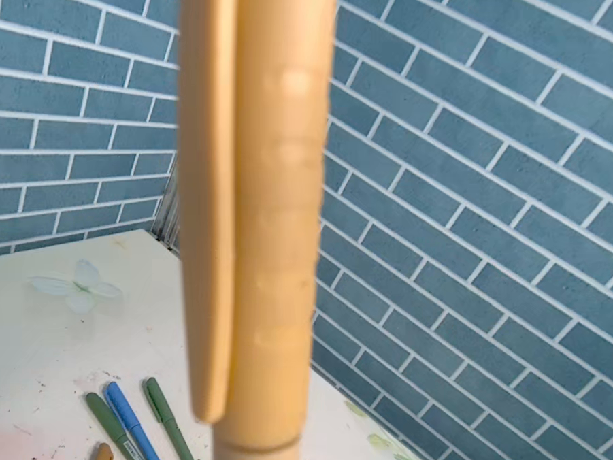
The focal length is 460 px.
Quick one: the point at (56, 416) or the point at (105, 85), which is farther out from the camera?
The point at (105, 85).
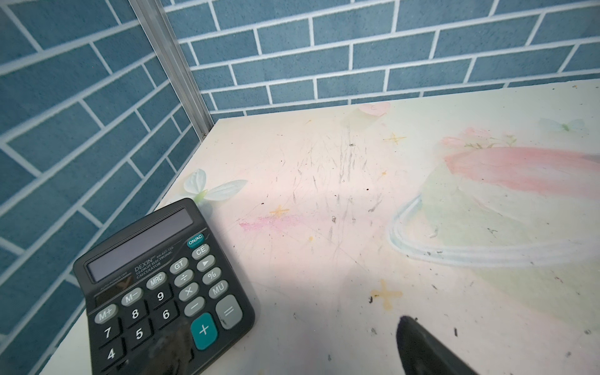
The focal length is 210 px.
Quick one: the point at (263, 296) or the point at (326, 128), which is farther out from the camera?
The point at (326, 128).
